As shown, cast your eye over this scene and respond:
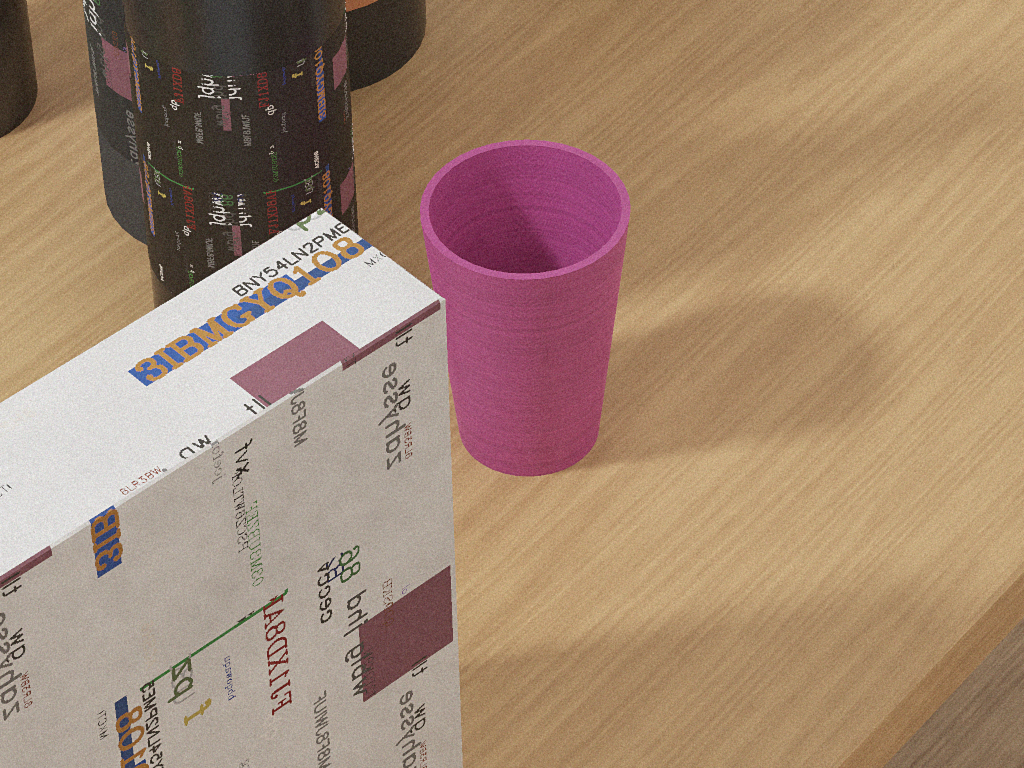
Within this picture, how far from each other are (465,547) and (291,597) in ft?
0.674

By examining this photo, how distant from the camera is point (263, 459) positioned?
3.789ft

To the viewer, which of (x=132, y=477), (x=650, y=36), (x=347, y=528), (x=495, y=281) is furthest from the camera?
(x=650, y=36)

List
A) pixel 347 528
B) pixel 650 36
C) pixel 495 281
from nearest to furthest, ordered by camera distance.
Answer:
pixel 347 528 → pixel 495 281 → pixel 650 36

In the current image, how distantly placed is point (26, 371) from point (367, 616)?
0.911ft

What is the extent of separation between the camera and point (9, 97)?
61.19 inches

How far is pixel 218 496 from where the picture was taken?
1149 mm

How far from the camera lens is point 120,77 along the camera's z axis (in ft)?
4.799

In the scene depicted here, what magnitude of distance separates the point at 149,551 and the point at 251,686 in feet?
0.286

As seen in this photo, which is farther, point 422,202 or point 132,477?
point 422,202

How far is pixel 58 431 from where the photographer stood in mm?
1139

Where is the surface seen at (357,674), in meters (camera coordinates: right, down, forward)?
(-0.048, 0.090, 1.249)

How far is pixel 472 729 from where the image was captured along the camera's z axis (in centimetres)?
134.1

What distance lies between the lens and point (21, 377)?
146.6 cm

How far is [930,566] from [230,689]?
0.296 metres

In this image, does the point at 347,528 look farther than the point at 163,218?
No

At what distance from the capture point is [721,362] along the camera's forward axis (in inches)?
57.69

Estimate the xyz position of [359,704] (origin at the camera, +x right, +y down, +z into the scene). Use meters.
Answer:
(-0.048, 0.100, 1.259)

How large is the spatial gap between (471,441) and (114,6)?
0.201 m

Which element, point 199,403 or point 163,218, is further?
point 163,218

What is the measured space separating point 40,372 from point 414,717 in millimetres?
255

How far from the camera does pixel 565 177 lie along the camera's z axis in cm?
139.8

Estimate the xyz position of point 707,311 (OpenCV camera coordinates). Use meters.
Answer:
(0.072, -0.027, 1.485)
